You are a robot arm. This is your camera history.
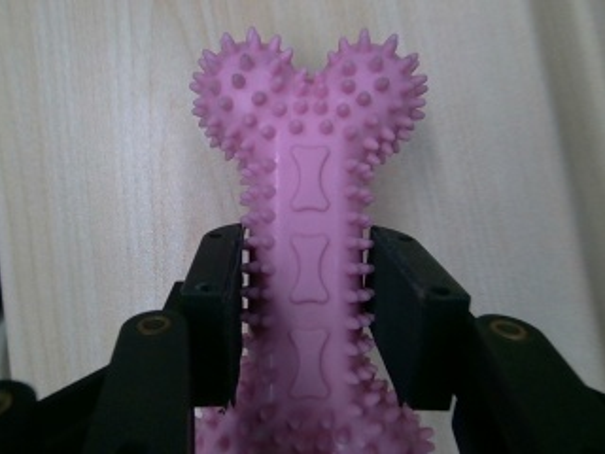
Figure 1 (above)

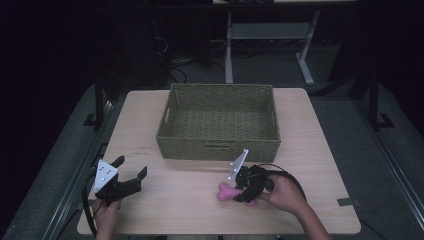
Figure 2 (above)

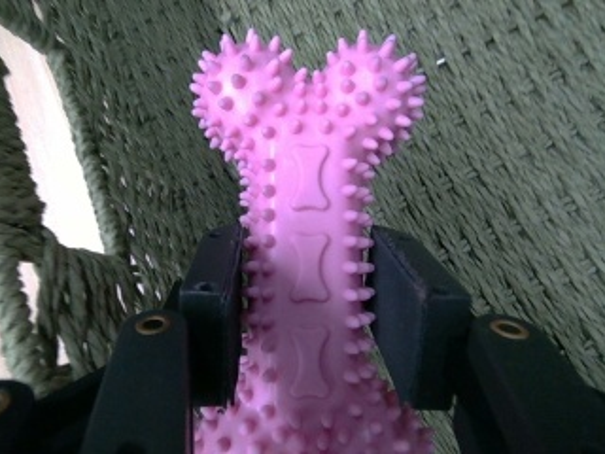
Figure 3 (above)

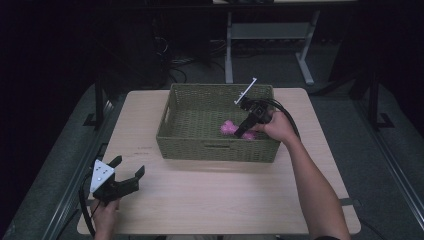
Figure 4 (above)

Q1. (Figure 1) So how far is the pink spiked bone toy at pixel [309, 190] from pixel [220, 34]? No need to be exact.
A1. Straight line: 8 cm.

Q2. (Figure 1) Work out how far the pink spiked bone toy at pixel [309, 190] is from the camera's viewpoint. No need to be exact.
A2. It's roughly 8 cm from the lens.

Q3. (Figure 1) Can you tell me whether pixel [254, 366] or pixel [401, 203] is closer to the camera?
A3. The closer one is pixel [254, 366].

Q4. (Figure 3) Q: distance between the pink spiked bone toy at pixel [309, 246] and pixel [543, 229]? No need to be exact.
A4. approx 13 cm

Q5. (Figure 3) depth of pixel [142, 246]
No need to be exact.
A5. The camera is 14 cm from pixel [142, 246].

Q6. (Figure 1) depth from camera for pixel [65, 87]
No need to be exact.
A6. It's about 13 cm away.

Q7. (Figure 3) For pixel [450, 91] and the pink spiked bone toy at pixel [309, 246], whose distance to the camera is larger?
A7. Pixel [450, 91], by depth.

